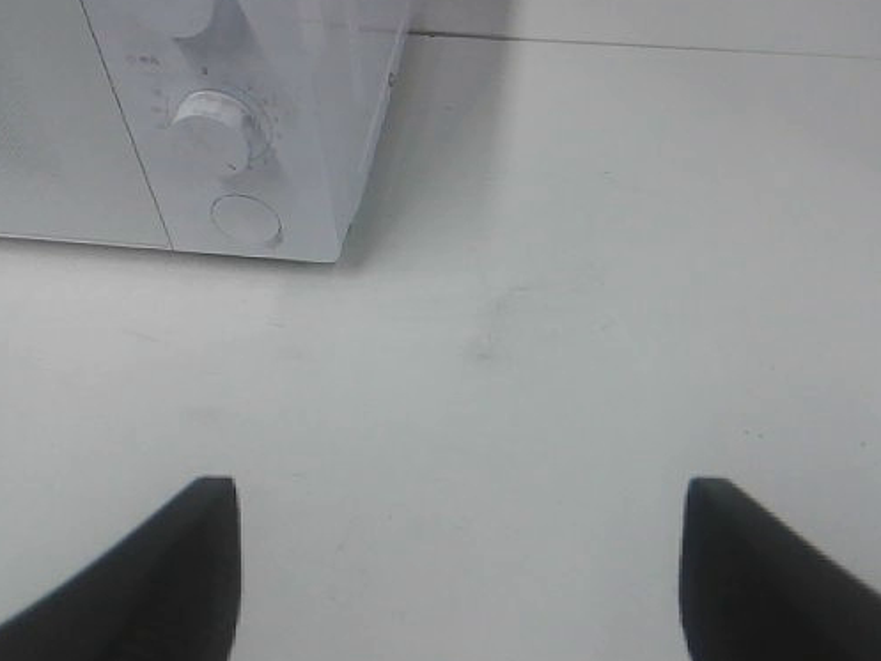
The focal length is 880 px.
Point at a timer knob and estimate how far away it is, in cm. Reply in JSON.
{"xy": [217, 130], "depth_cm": 39.4}
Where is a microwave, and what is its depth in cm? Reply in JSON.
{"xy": [169, 84], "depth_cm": 39.8}
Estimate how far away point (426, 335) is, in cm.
47.1
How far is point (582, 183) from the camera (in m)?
0.548
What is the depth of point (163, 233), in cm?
47.7
